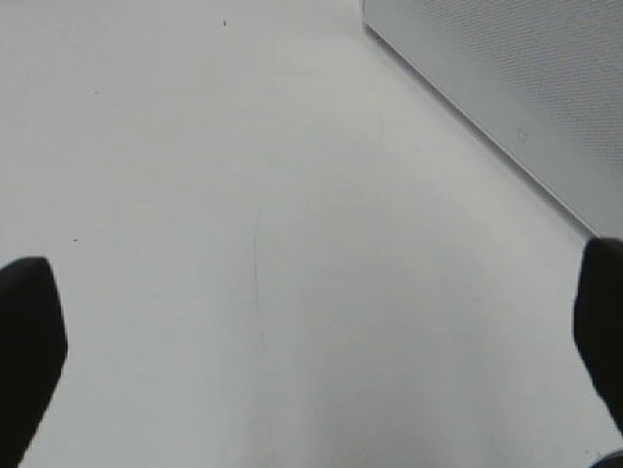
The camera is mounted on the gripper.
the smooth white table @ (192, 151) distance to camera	463 mm.
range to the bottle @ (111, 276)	Not in this picture.
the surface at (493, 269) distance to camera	404 mm.
